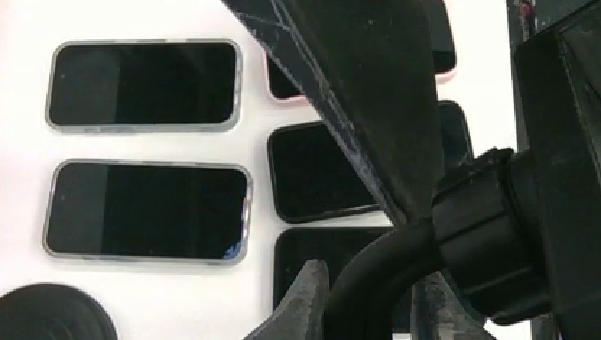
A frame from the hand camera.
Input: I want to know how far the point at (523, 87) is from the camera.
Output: 9.7 cm
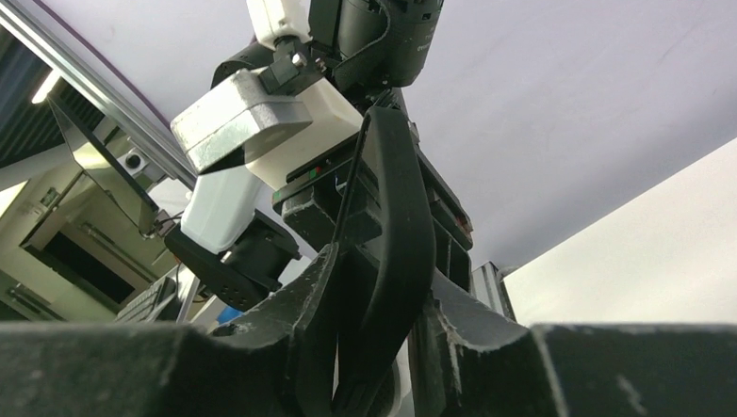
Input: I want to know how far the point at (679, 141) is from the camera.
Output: 63.1 cm
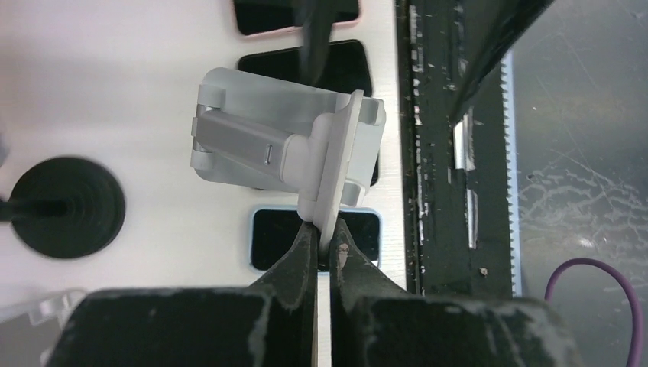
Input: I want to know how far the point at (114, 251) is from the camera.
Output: 36.5 cm
